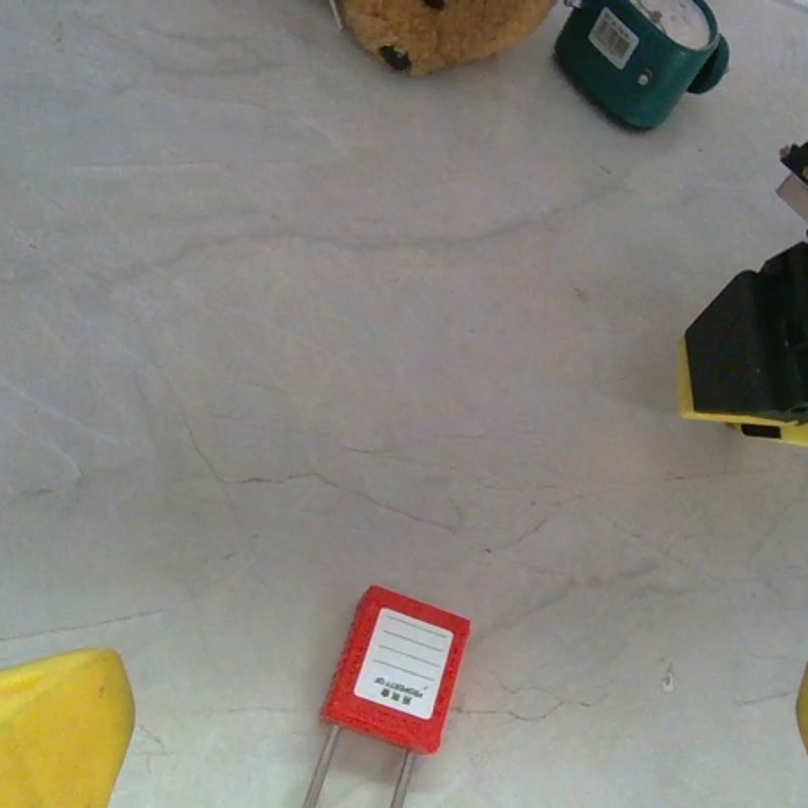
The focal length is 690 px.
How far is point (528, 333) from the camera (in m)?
0.333
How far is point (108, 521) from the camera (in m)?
0.240
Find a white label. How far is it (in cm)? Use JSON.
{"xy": [396, 661], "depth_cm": 22.8}
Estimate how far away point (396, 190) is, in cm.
34.8
